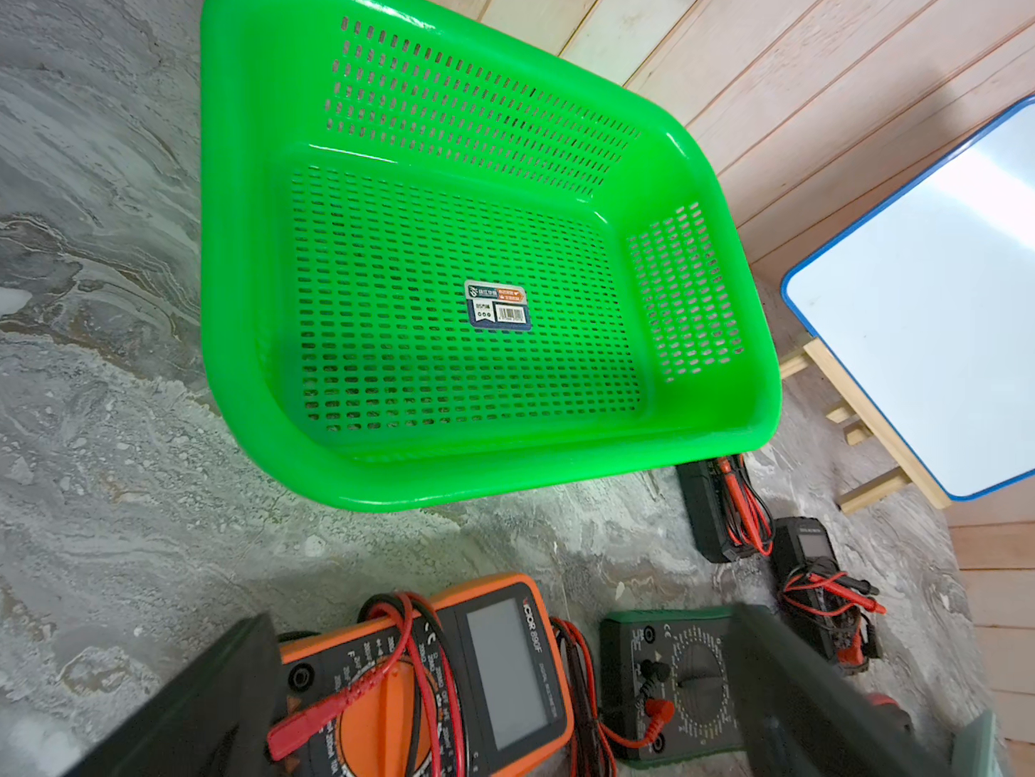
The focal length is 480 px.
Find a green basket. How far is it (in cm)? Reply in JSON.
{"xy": [421, 158], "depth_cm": 35.1}
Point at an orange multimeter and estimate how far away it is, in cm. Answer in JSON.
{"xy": [501, 650], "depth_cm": 24.1}
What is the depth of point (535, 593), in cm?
26.1
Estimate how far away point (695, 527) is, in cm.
38.9
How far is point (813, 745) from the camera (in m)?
0.069
